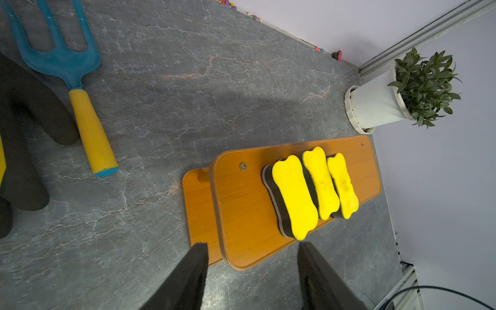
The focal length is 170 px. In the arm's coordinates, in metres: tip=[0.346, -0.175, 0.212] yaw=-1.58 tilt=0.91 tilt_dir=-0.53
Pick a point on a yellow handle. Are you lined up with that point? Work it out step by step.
Yellow handle: at (93, 130)
Spot straight below the gripper: (178, 224)
Offset right in the image ≈ -0.111 m
Offset up in the image ≈ 0.104 m
Image right, in the arm's axes = (cos(yaw), sin(yaw)) = (cos(-1.58), sin(-1.58)) = (-0.009, -1.000)
Image up, in the arm's axes = (-sin(yaw), cos(yaw)) = (1.000, -0.009)
Move = offset right × image right + offset up × image up = -0.111 × (-0.009, -1.000) + 0.104 × (1.000, -0.009) = (0.105, 0.110) m
Target = tip + move = (0.346, -0.175) + (0.105, 0.110) = (0.451, -0.065) m
Length of the move = √(0.105² + 0.110²) = 0.152 m
Lined up (within 0.02 m)? 0.152 ≥ 0.02, so no
